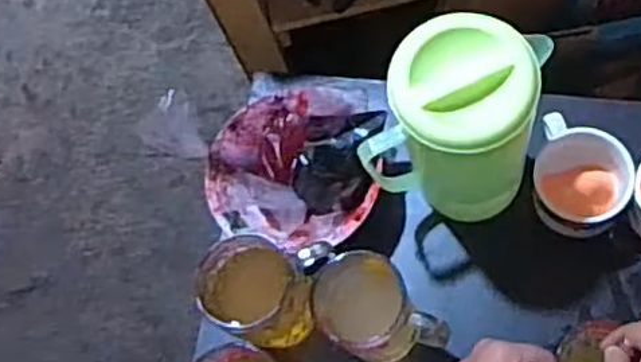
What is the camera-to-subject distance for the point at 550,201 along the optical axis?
0.72 m

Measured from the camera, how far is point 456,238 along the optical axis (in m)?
0.75

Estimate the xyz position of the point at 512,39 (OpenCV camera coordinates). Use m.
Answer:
(0.141, -0.103, 0.580)

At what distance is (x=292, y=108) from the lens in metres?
0.78

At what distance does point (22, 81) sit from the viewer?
1851mm

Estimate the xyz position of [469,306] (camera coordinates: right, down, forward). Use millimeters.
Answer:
(139, 115, 742)

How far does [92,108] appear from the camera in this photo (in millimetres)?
1799

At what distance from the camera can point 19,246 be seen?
1712mm

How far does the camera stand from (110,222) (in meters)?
1.72

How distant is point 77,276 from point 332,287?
1.12 m

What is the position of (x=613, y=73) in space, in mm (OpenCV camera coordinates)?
(334, -123, 886)

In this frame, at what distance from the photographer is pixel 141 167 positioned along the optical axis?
68.47 inches

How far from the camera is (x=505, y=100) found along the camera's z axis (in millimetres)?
574
